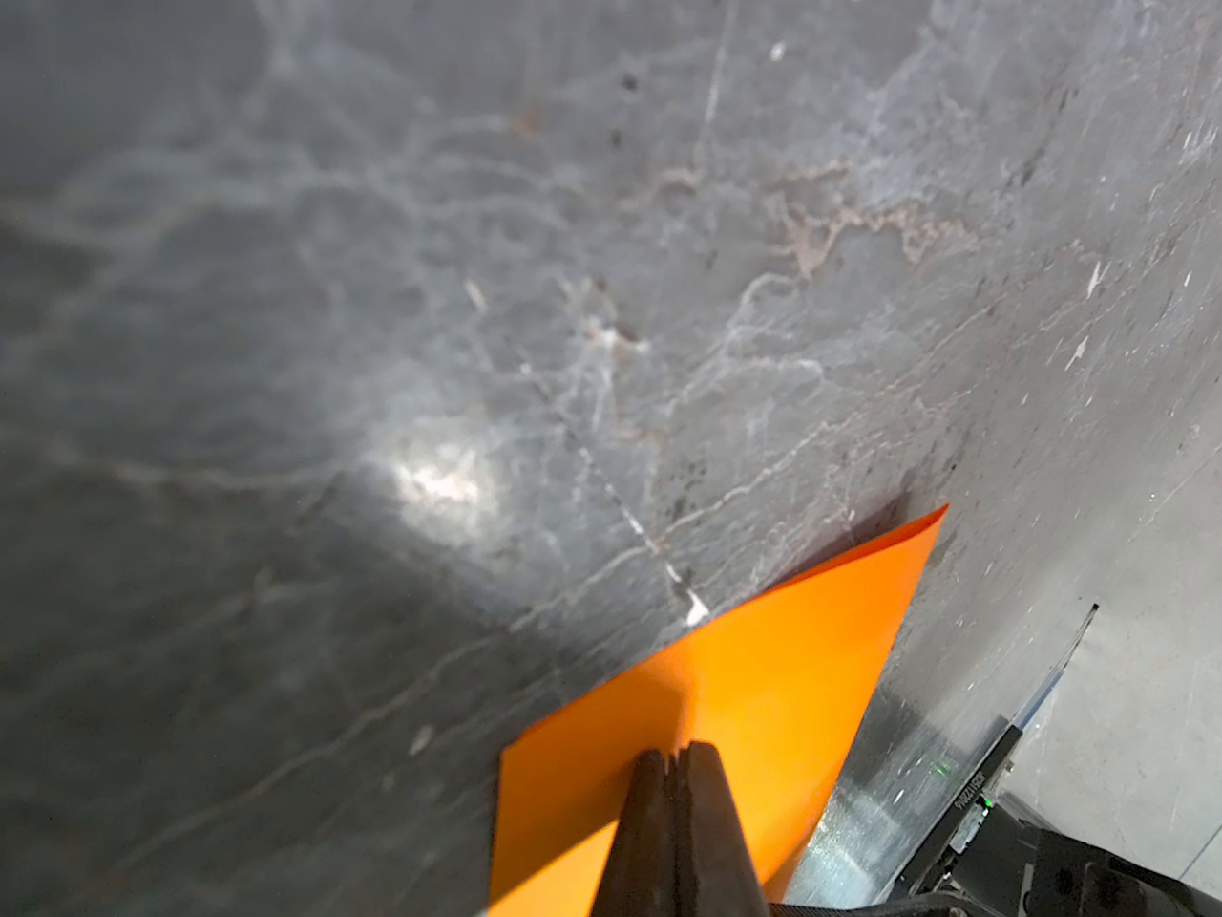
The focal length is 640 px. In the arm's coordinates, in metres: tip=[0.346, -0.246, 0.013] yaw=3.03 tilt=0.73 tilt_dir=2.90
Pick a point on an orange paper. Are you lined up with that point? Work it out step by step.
Orange paper: pixel (765, 684)
Spot straight below the gripper: (652, 771)
Offset right in the picture: about 0.022 m
Offset up in the picture: about 0.001 m
Picture right, in the arm's axes = (cos(yaw), sin(yaw)) = (cos(3.03), sin(3.03)) = (-0.994, 0.111)
Picture up, in the arm's axes = (-sin(yaw), cos(yaw)) = (-0.111, -0.994)
Move = offset right * picture right + offset up * picture up = 0.022 * (-0.994, 0.111) + 0.001 * (-0.111, -0.994) = (-0.022, 0.001) m
Goal = tip + move = (0.346, -0.246) + (-0.022, 0.001) = (0.324, -0.245) m
Length of the move = sqrt((-0.022)^2 + 0.001^2) = 0.022 m
Lined up (within 0.02 m)? 0.022 >= 0.02, so no
